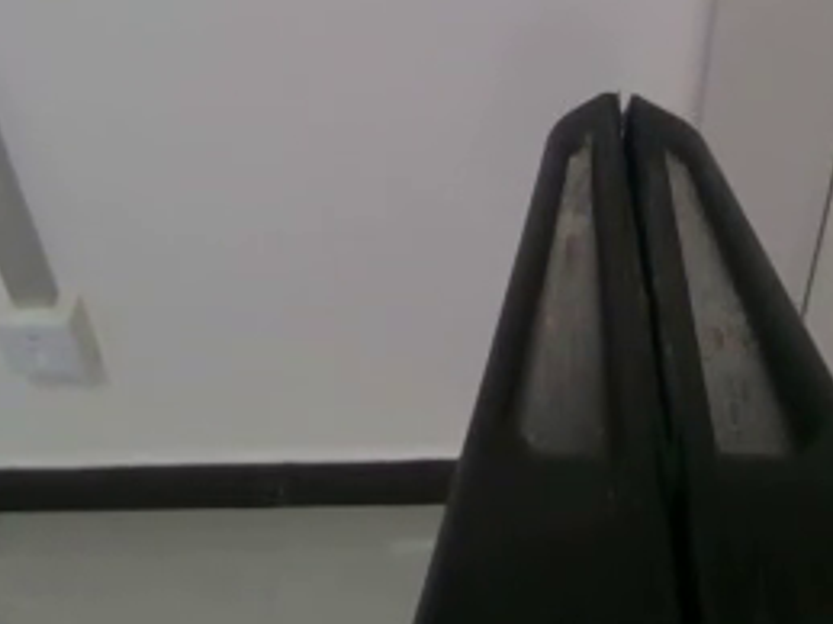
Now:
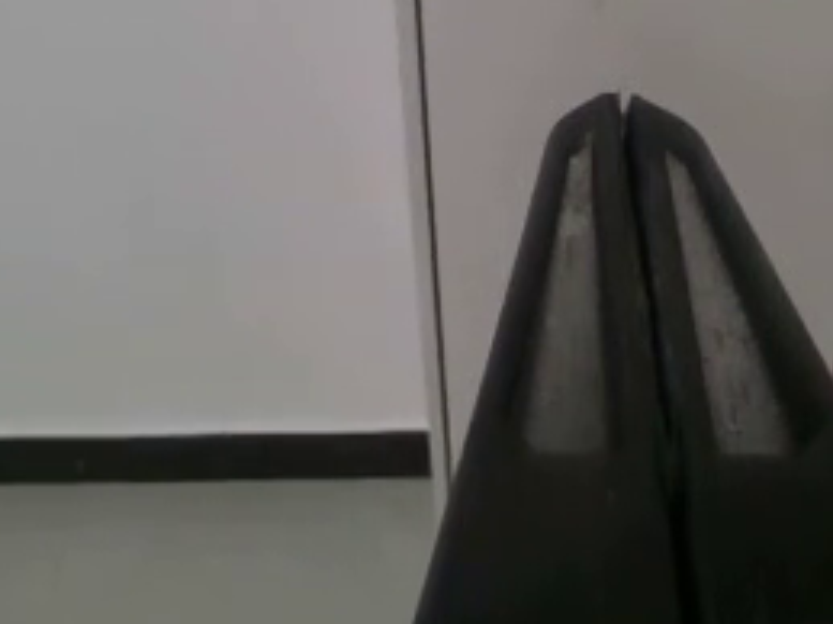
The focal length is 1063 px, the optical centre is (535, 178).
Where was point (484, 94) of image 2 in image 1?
out of view
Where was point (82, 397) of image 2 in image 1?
[296, 424]
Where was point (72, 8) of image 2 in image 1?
[349, 50]
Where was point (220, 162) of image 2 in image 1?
[469, 197]
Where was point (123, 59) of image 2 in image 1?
[391, 99]
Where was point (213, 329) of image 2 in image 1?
[436, 358]
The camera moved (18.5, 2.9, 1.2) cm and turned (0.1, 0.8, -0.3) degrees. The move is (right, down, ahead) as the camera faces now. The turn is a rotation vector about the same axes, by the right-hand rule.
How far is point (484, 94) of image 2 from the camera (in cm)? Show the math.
Match in image 1: out of view, so can't triangulate
Depth ≈ 47.9 cm
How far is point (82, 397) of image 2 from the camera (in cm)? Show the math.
Match in image 1: (296, 424)
Lens distortion: small
Without the rotation = (296, 424) rotated by (-0.1, -0.8, 0.3) degrees = (279, 425)
Disparity in x = 279 - 82 = 197 px
Pixels from centre = 279 - 535 = -256 px
Depth = (focal length · move right - pixels from centre · move ahead) / disparity = (1063 · 18.5 - (-256) · 1.2) / 197 = (19665.5 - (-307.2)) / 197 = 19972.7 / 197 = 101.4 cm
